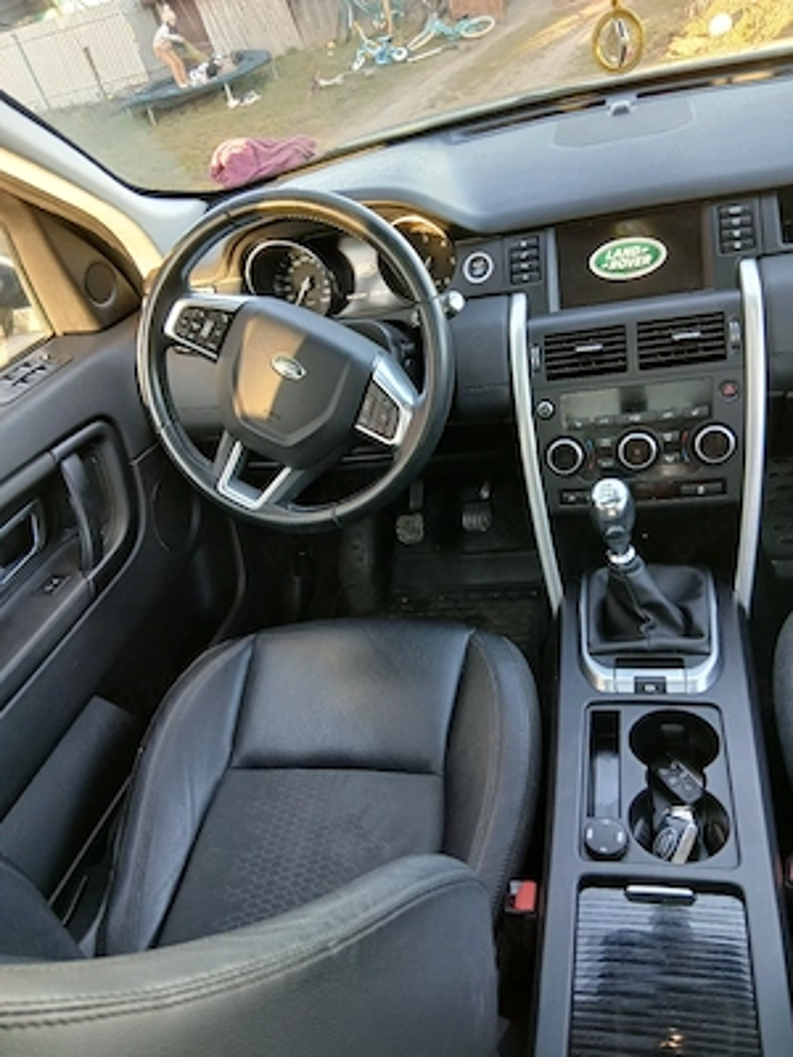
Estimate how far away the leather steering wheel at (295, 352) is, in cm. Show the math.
Edges: (295, 187), (295, 530)
Actual size ≈ 39.9 cm
Size in the image = 530 - 187 = 343 px
Focal length ≈ 790 px
Depth = focal length × actual size / size in the image = 790 × 39.9 / 343 = 91.9 cm
